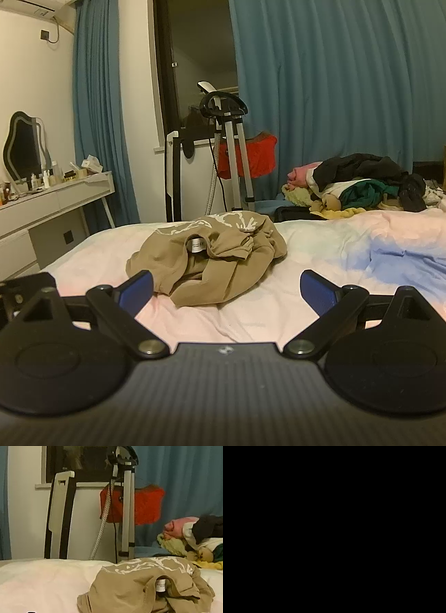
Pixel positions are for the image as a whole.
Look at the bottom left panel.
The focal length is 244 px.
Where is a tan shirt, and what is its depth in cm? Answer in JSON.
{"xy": [143, 597], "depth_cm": 40.4}
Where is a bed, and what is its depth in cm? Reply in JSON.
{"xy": [25, 587], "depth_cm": 48.6}
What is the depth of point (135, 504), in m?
1.249
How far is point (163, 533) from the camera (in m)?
1.456
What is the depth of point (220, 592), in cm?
52.0
